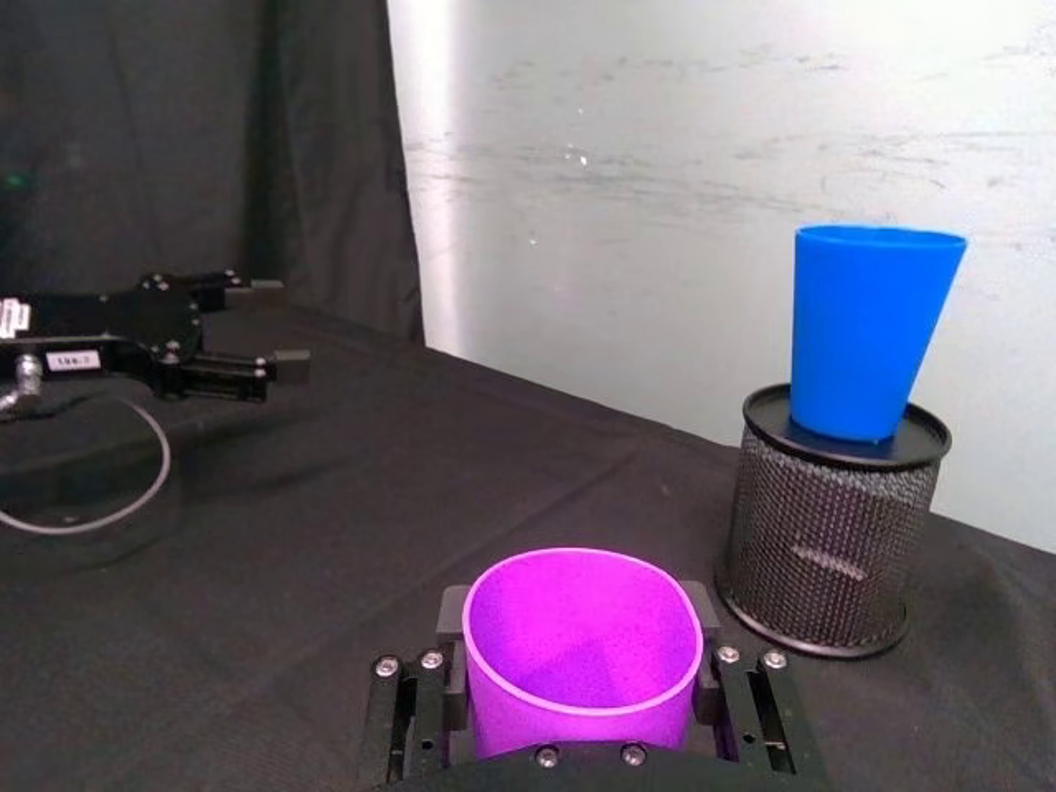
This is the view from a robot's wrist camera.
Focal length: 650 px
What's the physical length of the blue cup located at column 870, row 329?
9.5 centimetres
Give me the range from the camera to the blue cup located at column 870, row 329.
24.7 centimetres
